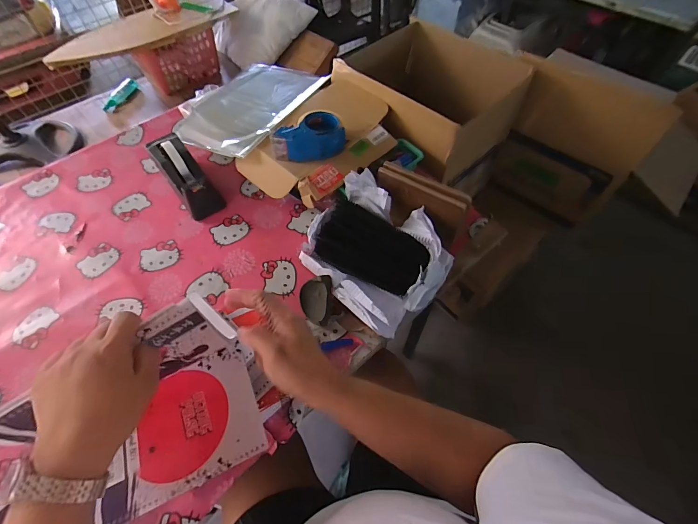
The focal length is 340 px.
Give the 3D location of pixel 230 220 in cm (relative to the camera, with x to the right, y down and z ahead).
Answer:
(-26.9, -9.5, 77.2)

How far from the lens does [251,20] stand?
1.611 metres

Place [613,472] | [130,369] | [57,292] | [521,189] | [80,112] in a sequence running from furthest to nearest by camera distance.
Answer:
1. [80,112]
2. [521,189]
3. [613,472]
4. [57,292]
5. [130,369]

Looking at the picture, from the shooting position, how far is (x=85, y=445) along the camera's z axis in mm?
259

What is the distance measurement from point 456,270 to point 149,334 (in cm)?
56.6

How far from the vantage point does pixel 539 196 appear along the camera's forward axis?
114.7 cm

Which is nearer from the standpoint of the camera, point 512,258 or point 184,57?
point 512,258

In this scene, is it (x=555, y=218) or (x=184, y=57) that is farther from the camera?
(x=184, y=57)

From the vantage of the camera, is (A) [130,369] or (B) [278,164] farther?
(B) [278,164]

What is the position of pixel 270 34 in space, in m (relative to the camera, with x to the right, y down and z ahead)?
(-0.359, -1.041, 1.555)

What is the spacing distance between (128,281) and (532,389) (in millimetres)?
1184

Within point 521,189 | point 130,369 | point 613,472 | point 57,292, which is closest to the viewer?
point 130,369

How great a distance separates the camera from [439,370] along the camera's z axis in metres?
1.452

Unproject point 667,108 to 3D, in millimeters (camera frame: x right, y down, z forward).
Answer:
(708, -341, 756)

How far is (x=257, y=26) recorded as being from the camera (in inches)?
62.28

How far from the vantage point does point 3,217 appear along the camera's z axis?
774 millimetres

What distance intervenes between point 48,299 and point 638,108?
1.367 metres

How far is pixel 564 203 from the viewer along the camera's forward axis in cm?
107.9

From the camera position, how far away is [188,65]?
5.046 feet

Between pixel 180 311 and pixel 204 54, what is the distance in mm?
1667

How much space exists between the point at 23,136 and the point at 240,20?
1053 millimetres

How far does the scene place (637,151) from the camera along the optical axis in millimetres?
832

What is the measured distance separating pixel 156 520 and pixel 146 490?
0.163 m
